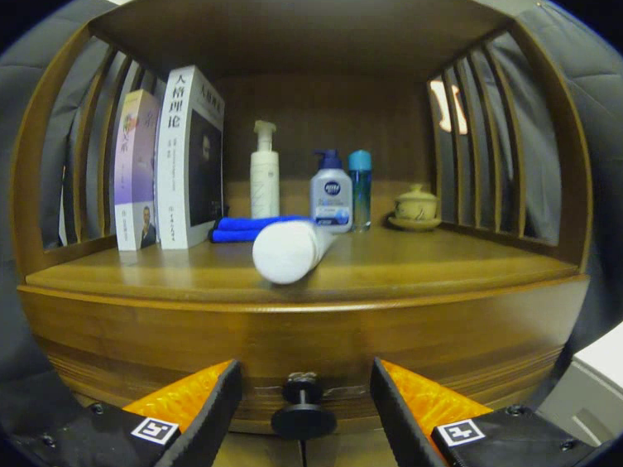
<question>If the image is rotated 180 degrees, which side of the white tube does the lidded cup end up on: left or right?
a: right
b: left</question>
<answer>b: left</answer>
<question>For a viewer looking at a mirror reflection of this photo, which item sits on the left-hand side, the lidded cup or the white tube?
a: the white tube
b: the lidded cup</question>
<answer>b: the lidded cup</answer>
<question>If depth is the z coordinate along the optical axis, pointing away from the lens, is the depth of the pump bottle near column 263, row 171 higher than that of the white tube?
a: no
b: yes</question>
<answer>b: yes</answer>
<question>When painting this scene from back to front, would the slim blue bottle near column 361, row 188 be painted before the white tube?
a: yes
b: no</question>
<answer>a: yes</answer>
